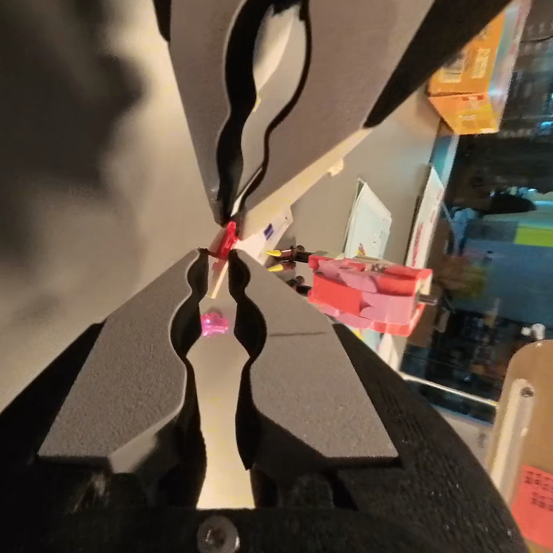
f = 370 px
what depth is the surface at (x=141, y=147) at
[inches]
I'd estimate 5.5 inches.
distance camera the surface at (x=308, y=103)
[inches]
That's 3.9 inches.
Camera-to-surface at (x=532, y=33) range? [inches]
Roughly 125.2 inches.
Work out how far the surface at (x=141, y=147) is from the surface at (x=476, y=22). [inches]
About 4.4 inches.
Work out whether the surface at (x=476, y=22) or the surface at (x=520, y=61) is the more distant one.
It would be the surface at (x=520, y=61).
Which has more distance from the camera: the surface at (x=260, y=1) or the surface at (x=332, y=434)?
I'd go with the surface at (x=260, y=1).
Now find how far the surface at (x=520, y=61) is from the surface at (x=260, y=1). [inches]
About 168.4 inches, straight-line.
